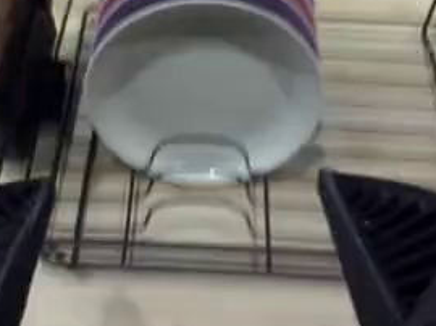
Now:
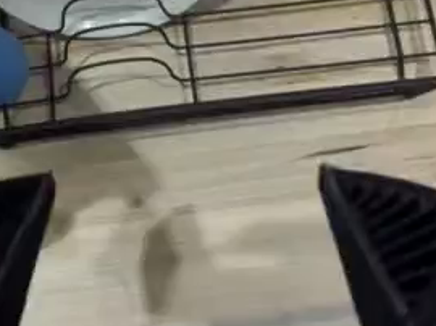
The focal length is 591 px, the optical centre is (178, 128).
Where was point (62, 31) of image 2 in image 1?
[148, 169]
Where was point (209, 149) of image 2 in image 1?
[274, 311]
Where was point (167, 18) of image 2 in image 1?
[250, 176]
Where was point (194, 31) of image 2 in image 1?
[274, 193]
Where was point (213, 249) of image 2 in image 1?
out of view
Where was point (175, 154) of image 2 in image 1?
[239, 310]
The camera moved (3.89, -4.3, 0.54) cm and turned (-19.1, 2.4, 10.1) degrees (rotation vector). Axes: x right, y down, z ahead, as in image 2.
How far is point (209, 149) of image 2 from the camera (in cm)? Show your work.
Match in image 1: (274, 311)
Lens distortion: small
With the camera's turn undone = (274, 311) rotated by (19.1, -2.4, -10.1) degrees = (258, 93)
Shift in y = 93 - 149 = -56 px
Pixels from centre = 93 - 128 = -35 px
Depth = (focal length * move down - pixels from centre * move ahead) / shift = (591 * (-4.3) - (-35) * 0.54) / (-56) = (-2541.3 - (-18.9)) / (-56) = -2522.4 / (-56) = 45.0 cm
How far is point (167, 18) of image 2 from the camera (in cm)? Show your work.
Match in image 1: (250, 176)
Lens distortion: small
With the camera's turn undone = (250, 176) rotated by (19.1, -2.4, -10.1) degrees = (216, -35)
Shift in y = -35 - 18 = -53 px
Pixels from centre = -35 - 128 = -163 px
Depth = (focal length * move down - pixels from centre * move ahead) / shift = (591 * (-4.3) - (-163) * 0.54) / (-53) = (-2541.3 - (-88.02)) / (-53) = -2453.28 / (-53) = 46.3 cm
